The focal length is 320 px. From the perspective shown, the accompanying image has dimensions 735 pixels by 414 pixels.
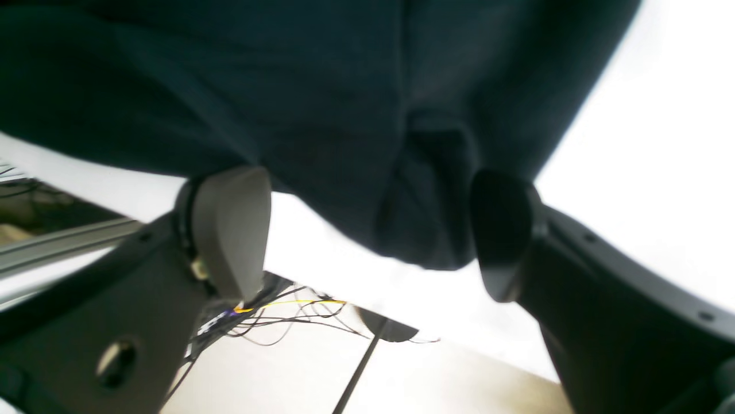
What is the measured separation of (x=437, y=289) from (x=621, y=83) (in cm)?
11.8

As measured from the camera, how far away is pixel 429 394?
113.1cm

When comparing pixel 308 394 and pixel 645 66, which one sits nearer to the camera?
pixel 645 66

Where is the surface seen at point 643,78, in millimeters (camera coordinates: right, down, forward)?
(106, -50, 120)

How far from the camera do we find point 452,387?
1.106 m

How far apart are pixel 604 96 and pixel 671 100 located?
0.024 metres

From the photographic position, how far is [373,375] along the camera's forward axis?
3.860 feet

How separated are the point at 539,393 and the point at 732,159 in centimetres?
117.3

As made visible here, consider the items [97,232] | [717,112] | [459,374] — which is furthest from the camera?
[459,374]

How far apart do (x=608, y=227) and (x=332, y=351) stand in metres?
1.118

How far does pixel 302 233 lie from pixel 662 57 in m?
0.176

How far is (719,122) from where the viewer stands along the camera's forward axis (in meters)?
0.117

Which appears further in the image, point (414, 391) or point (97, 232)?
point (414, 391)

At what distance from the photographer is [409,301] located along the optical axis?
17.0 centimetres

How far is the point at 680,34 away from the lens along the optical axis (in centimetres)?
11.4

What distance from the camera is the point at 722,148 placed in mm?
118

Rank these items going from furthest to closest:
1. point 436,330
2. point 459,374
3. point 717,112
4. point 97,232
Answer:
point 459,374 → point 97,232 → point 436,330 → point 717,112

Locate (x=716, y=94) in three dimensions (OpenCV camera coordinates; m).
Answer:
(0.131, -0.042, 0.116)

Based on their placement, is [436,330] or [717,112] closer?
[717,112]

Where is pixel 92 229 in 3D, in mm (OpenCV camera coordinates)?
(-269, 21, 304)

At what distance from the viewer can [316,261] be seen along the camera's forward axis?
0.181 metres

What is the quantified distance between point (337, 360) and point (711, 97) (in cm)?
117.5

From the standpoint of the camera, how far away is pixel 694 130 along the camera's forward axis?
0.120 metres
